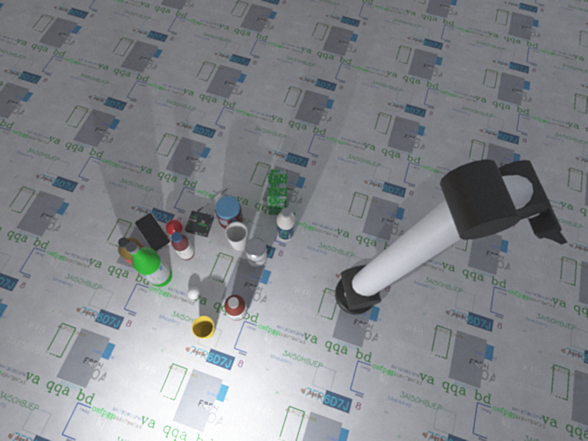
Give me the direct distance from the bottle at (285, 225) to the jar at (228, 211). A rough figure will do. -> 0.2 m.
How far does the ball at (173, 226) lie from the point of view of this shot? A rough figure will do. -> 1.4 m.
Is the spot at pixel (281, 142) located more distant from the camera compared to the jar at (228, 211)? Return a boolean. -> True
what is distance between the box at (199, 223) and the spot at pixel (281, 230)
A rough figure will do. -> 0.3 m.
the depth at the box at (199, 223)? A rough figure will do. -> 1.4 m.
